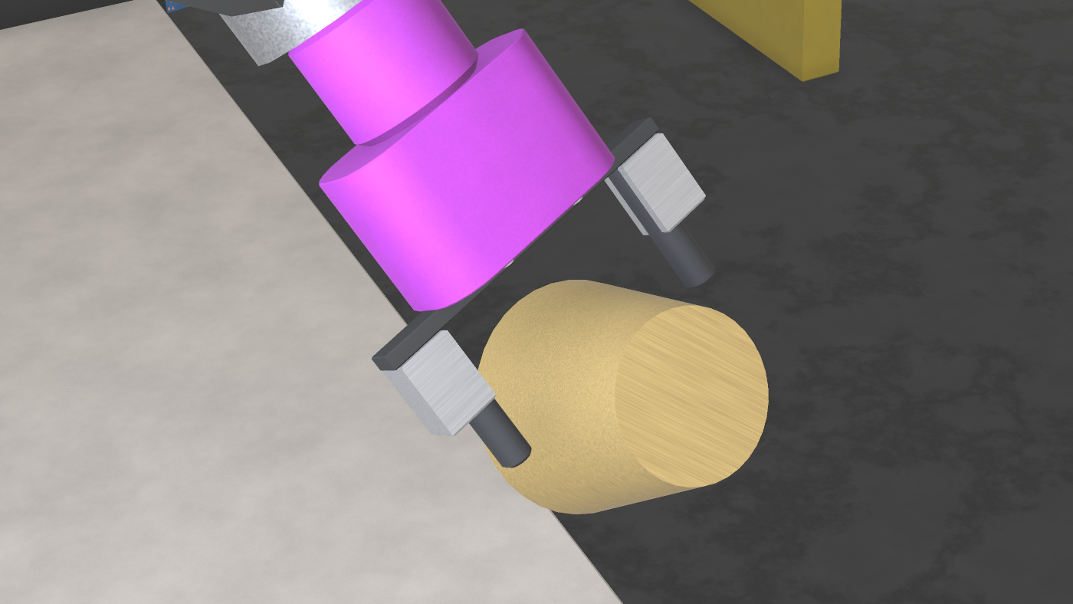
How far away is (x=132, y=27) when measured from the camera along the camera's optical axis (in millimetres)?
1772

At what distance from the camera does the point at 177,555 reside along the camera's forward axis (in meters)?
1.124

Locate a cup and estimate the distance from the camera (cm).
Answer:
(622, 395), 61.6 cm

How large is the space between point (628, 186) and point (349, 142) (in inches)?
100.50

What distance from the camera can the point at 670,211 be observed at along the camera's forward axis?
664 millimetres

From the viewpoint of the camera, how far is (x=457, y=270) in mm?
609

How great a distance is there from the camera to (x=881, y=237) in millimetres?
2834

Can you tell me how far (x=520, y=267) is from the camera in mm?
2817

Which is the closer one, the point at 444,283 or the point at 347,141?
the point at 444,283

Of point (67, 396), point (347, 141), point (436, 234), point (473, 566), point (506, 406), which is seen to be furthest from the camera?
point (347, 141)

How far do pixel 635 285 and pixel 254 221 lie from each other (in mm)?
1354

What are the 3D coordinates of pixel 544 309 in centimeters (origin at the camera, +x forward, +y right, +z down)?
(67.0, 0.3, 0.3)

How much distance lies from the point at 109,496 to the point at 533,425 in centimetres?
59.3

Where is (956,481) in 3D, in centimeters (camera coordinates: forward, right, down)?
(234.0, 52.1, 22.3)

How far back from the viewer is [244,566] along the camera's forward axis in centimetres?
111.2

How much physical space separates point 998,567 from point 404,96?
1743 millimetres

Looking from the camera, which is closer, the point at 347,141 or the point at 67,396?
the point at 67,396

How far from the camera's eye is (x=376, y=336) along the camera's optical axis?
1311mm
